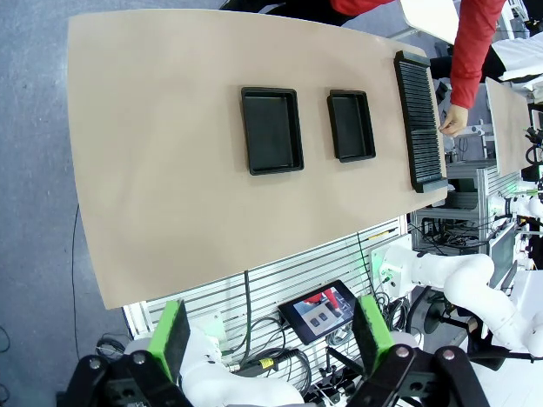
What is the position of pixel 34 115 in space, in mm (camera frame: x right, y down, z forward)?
(-1074, -409, 1102)

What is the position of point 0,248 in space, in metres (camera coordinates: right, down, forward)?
(-1.231, 0.197, 1.036)

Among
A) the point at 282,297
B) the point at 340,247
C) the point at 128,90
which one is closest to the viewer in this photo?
the point at 128,90

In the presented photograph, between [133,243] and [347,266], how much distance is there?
71.3cm

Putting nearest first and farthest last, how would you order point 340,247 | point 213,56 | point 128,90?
point 128,90, point 213,56, point 340,247

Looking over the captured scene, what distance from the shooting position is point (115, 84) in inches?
20.54

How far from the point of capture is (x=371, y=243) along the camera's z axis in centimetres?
106.4

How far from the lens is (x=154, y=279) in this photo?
576mm

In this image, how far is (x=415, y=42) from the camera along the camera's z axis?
2.59m

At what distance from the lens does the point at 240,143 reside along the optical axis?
68.3 centimetres

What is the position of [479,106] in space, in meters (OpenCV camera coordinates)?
(2.437, -1.143, 2.996)

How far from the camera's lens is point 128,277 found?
54.4 centimetres

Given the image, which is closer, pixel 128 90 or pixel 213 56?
pixel 128 90

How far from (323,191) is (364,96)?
29.3cm

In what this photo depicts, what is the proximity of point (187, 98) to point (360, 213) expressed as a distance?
0.59m

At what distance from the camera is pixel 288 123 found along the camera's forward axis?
0.72 m

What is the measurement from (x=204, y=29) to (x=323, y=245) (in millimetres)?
690

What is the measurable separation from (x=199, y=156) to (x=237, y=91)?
17.5 cm

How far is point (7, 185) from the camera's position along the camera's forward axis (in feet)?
3.45

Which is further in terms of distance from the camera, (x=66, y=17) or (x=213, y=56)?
(x=66, y=17)

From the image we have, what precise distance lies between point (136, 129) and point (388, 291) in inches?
38.85

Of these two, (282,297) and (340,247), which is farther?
(340,247)

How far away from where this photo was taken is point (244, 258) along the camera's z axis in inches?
27.25
